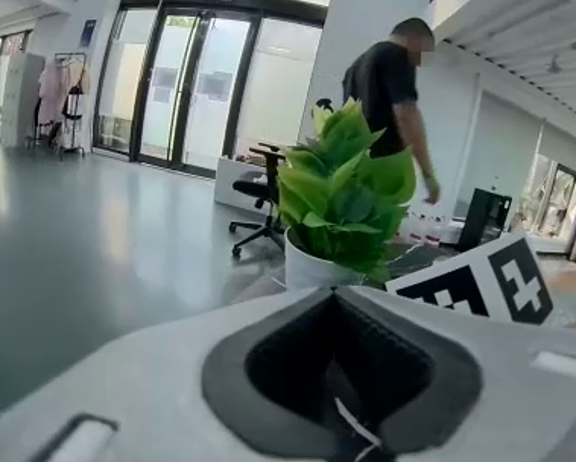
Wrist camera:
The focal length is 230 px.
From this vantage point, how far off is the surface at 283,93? Around 2.79m.
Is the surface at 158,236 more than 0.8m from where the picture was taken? Yes.
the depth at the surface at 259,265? Around 1.69m.
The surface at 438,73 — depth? Around 2.12m.
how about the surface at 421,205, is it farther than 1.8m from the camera Yes.
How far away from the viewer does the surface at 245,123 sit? Around 2.98m.
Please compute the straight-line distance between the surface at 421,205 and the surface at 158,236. Around 3.04m.
